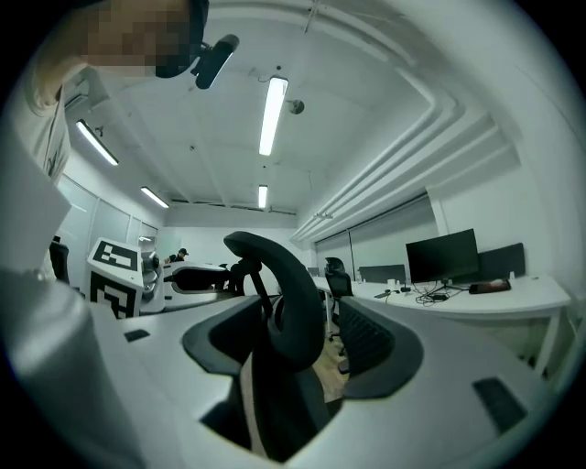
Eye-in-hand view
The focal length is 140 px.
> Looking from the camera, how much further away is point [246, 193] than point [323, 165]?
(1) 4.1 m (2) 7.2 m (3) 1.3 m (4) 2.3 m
(3)
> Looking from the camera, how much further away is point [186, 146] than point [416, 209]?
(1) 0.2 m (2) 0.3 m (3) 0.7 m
(3)
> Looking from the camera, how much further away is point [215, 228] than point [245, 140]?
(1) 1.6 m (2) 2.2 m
(2)
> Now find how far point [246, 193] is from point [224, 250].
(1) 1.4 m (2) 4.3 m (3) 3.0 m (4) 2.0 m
(4)
